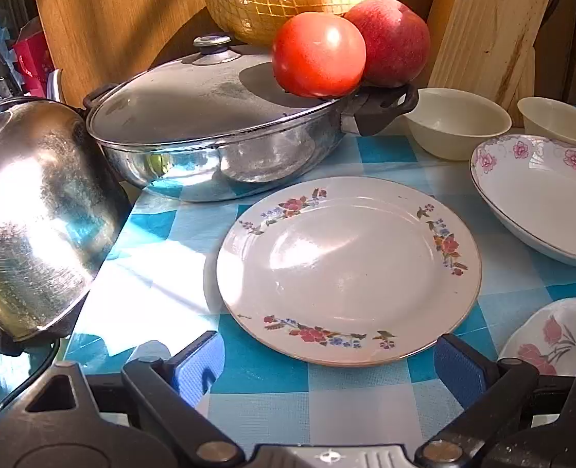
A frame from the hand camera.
(1) For this photo, is the spot at pixel [311, 300] or the spot at pixel [499, 159] closer to the camera?
Solution: the spot at pixel [311, 300]
(2) Give me the depth of the small floral plate located at [349, 270].
Solution: around 0.249 m
(3) If you measured straight from the small floral plate located at [349, 270] to the spot at pixel [499, 159] with a ruler, what would you get?
Solution: around 0.187 m
(4) Please report the distance between the lens and the spot at pixel [15, 237].
Solution: around 0.253 m
(5) Depth reading at the spot at pixel [215, 43]?
Solution: around 0.307 m
